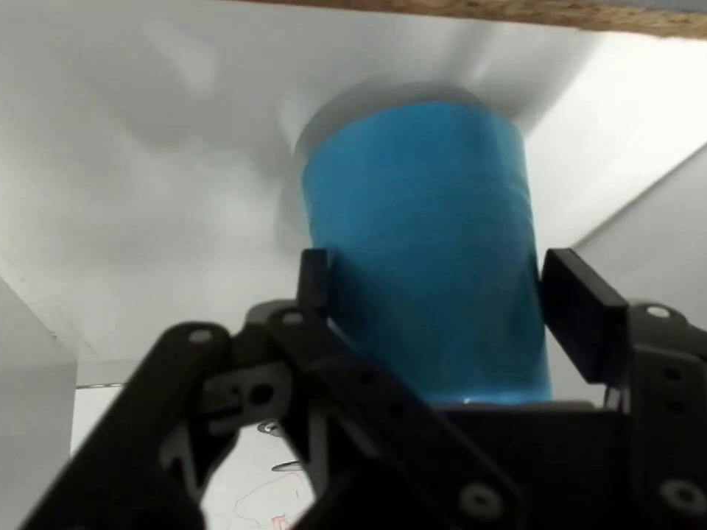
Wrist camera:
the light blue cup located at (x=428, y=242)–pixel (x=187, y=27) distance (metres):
0.082
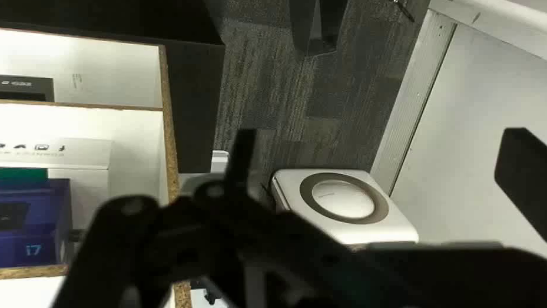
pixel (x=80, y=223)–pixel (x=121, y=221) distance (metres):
0.526
